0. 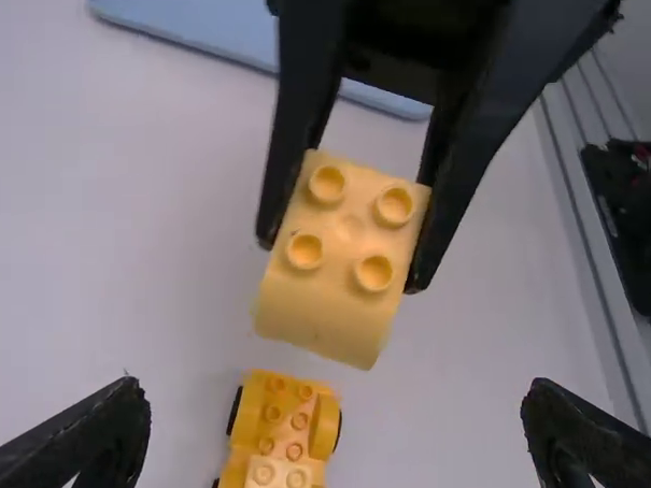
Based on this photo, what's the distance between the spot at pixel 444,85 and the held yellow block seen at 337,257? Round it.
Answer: About 8 centimeters.
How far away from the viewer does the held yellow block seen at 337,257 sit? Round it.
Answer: The depth is 9 centimeters.
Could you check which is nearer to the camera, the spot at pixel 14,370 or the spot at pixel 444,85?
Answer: That's the spot at pixel 444,85.
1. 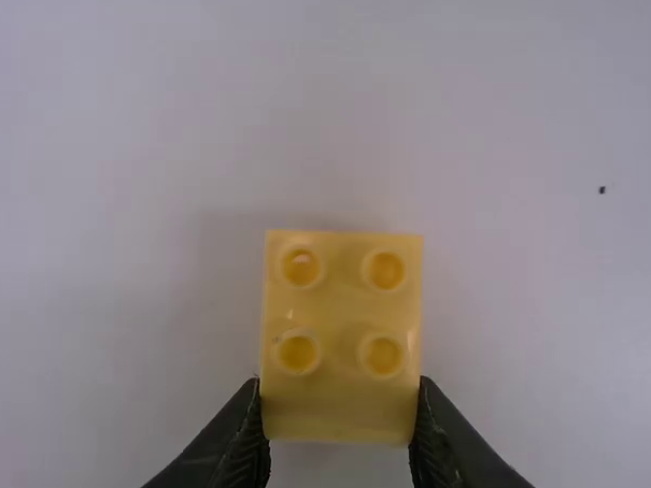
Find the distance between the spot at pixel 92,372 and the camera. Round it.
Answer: Depth: 11 centimeters.
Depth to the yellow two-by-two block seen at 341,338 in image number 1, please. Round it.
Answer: Close to 9 centimeters.
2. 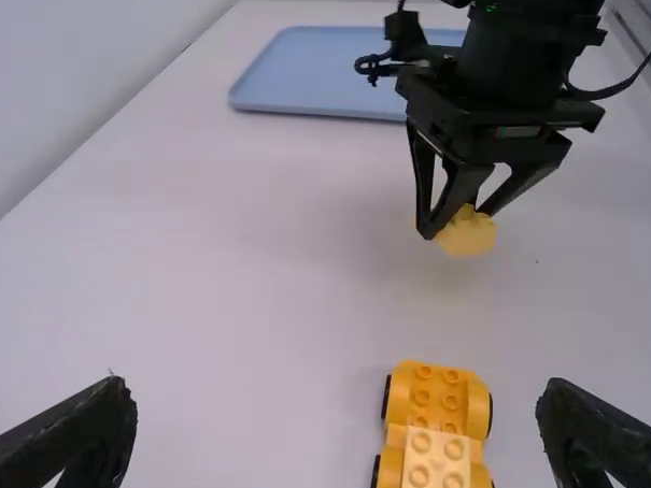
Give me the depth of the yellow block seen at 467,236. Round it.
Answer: About 27 centimeters from the camera.
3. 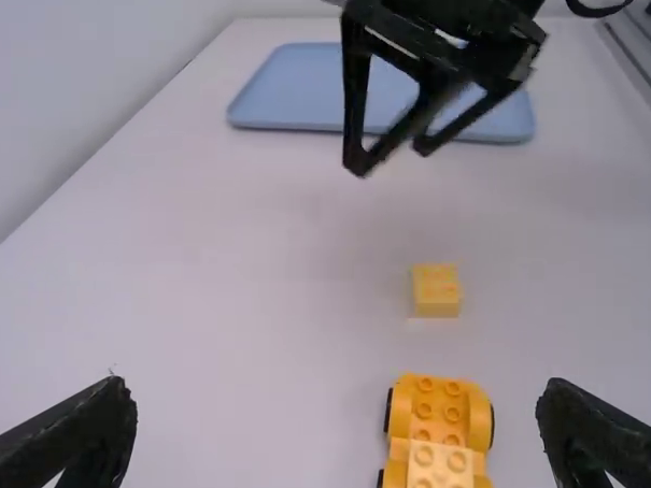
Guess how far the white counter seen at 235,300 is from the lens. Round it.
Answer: About 34 centimeters.
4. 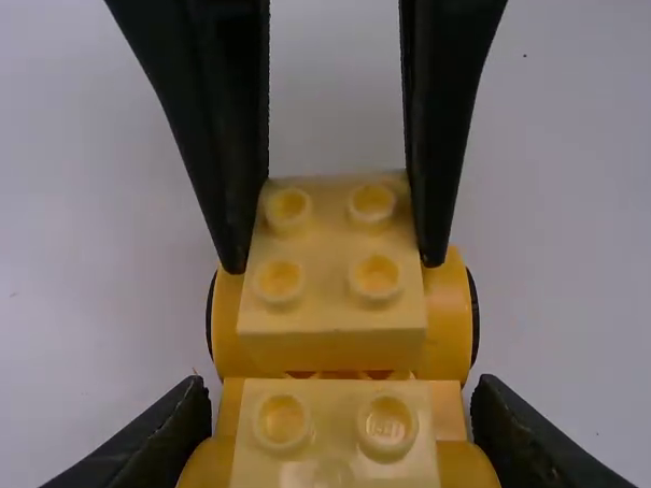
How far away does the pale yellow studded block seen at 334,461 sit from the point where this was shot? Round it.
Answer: Its depth is about 6 centimeters.
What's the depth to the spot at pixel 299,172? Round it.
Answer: About 15 centimeters from the camera.
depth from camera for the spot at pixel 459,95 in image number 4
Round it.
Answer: 6 centimeters from the camera.
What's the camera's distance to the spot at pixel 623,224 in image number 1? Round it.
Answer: Around 11 centimeters.
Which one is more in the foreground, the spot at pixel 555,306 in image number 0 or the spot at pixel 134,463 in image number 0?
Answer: The spot at pixel 134,463 in image number 0 sits closer.
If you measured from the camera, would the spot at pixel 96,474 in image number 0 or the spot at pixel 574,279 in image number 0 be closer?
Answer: The spot at pixel 96,474 in image number 0, I think.
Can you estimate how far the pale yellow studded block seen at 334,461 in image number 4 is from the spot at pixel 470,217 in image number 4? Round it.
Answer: Just about 10 centimeters.
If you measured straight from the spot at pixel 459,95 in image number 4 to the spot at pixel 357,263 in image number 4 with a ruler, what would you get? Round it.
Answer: I get 3 centimeters.
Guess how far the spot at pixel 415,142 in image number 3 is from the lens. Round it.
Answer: Estimated at 30 centimeters.
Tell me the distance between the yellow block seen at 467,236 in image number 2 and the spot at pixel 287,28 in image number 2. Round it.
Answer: roughly 57 centimeters
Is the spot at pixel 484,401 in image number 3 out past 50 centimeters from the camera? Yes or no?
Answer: No
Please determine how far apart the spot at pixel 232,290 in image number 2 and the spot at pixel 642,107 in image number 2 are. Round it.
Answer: My estimate is 52 centimeters.
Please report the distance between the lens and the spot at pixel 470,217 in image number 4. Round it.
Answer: The spot at pixel 470,217 in image number 4 sits about 14 centimeters away.
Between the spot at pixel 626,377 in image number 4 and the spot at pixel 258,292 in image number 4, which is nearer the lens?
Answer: Looks like the spot at pixel 258,292 in image number 4.
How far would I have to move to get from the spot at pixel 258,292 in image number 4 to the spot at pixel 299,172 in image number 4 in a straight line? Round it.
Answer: It's about 9 centimeters.
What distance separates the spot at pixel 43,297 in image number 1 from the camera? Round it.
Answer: The spot at pixel 43,297 in image number 1 sits about 11 centimeters away.
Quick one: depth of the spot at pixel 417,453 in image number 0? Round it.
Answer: Close to 26 centimeters.
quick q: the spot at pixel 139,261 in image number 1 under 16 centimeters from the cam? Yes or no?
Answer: Yes
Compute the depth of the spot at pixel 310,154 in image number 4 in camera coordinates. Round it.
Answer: Its depth is about 16 centimeters.
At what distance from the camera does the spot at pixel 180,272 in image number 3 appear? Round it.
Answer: I'd estimate 36 centimeters.
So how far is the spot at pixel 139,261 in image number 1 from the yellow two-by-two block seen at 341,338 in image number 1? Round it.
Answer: approx 6 centimeters
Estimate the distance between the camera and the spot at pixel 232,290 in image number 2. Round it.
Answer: It's 33 centimeters away.
